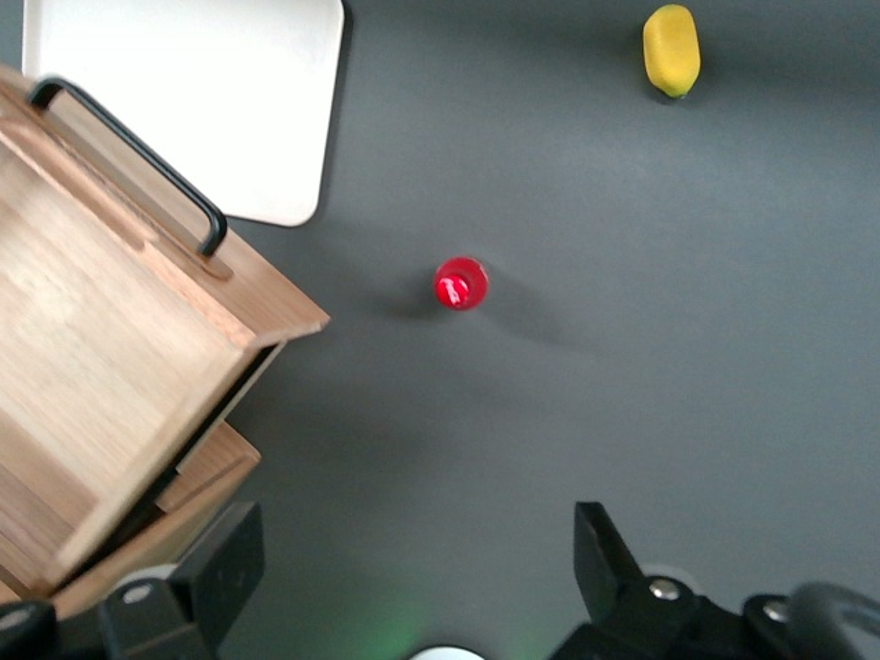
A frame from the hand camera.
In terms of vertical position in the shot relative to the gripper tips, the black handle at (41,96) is further up.
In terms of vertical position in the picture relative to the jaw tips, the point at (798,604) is further down.
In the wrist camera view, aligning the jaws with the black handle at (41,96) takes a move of 0.28m to the left and 0.19m up.
